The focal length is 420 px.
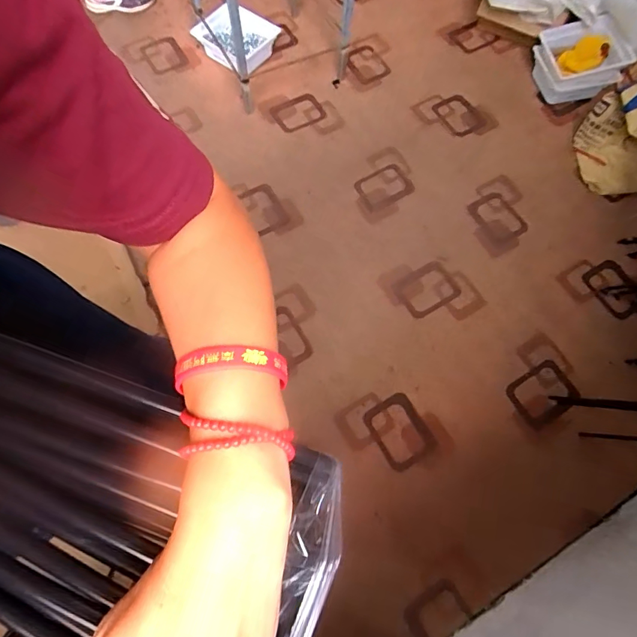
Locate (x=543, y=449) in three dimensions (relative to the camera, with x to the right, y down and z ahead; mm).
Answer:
(608, 352, 1131)

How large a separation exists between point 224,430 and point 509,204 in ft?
4.74

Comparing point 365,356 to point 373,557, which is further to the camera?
point 365,356

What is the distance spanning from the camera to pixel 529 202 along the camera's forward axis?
1380 millimetres

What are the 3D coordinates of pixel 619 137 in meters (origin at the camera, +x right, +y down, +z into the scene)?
(0.992, -0.597, 1.365)

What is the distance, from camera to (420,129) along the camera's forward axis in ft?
4.98

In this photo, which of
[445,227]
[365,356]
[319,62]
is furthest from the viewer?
[319,62]

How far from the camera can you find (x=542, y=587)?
0.97 m

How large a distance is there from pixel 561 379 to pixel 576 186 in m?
0.69

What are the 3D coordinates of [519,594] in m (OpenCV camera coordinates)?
(0.473, 0.649, 0.991)

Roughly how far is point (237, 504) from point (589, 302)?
1.41 m

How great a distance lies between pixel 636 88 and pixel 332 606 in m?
1.67

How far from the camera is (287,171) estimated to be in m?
1.55

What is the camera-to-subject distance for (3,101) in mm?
160

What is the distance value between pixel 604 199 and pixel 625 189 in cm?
12.6

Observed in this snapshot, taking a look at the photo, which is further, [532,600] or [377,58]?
[377,58]

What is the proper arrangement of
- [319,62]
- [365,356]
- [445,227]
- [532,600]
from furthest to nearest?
[319,62] > [445,227] > [365,356] > [532,600]

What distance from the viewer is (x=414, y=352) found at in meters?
1.23

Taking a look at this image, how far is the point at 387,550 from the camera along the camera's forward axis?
41.25 inches

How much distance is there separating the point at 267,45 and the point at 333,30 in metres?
0.27

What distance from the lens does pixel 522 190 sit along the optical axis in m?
1.39

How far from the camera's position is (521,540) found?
102.6 centimetres

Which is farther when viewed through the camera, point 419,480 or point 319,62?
point 319,62
